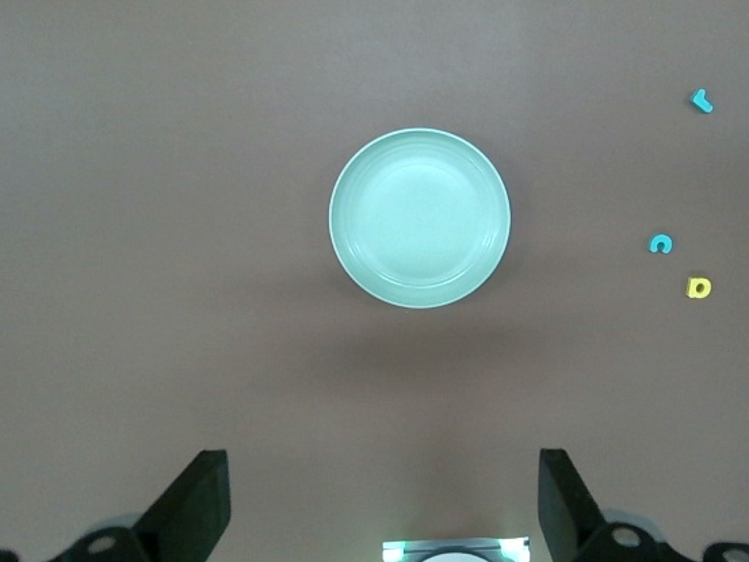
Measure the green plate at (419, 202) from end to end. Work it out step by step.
Physical size ≈ 19.5 cm
Edges: (329, 218), (509, 218)
Apparent size = 509 - 329 = 180 px
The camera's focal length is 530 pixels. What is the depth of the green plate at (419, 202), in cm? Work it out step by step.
Distance = focal length * physical size / apparent size = 530 * 19.5 / 180 = 57.4 cm
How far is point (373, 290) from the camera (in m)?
0.59
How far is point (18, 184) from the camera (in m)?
0.58
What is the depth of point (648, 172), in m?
0.58
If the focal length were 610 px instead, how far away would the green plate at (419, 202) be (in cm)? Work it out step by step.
Distance = focal length * physical size / apparent size = 610 * 19.5 / 180 = 66.1 cm
